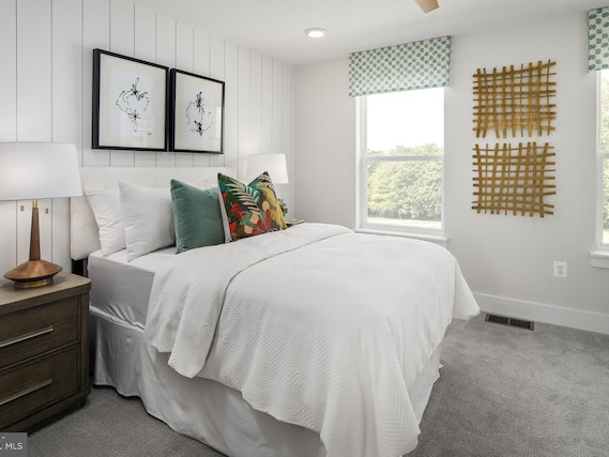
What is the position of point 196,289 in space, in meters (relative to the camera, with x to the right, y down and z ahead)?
(-0.47, 0.26, 1.73)

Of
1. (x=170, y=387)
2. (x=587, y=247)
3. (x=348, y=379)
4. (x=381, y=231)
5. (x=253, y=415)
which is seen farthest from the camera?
(x=381, y=231)

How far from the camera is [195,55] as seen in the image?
332cm

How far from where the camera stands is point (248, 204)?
8.17ft

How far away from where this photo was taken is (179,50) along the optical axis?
316 centimetres

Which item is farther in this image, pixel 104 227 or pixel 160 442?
pixel 104 227

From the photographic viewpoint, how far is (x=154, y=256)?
224 cm

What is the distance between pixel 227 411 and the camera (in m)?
1.73

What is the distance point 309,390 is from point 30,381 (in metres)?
1.37

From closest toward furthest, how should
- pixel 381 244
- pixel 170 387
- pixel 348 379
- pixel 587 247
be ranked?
pixel 348 379 → pixel 170 387 → pixel 381 244 → pixel 587 247

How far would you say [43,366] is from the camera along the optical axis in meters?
1.88

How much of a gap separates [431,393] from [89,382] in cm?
189

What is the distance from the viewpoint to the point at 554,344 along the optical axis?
3.01 m

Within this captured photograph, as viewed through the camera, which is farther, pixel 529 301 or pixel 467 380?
pixel 529 301

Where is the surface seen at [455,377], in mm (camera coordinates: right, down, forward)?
(923, 911, 2492)

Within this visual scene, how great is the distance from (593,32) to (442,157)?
1405 millimetres

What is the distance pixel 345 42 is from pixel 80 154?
2521 millimetres

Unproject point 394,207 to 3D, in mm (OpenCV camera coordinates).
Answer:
(928, -221, 4198)

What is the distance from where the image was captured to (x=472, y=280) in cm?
377

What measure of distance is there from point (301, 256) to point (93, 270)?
1.27m

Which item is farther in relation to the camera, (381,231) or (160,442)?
(381,231)

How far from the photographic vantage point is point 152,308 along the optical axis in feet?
6.27

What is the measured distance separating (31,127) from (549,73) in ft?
12.3
